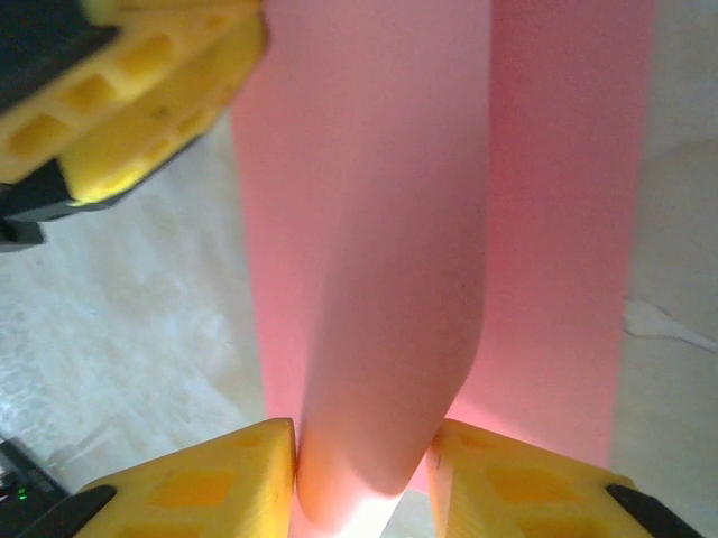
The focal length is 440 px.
Operator: am i right that point 456,436 is further from camera than point 348,368
Robot: No.
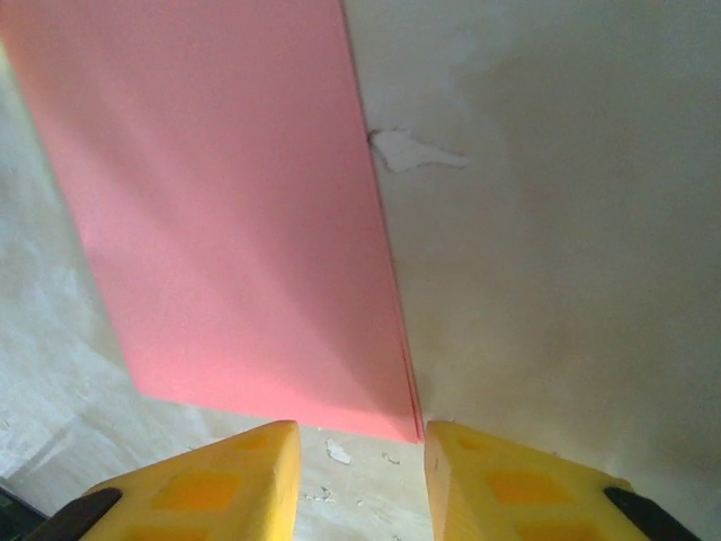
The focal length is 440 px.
Operator: am i right that point 338,475 is further from camera than point 242,104
Robot: Yes.
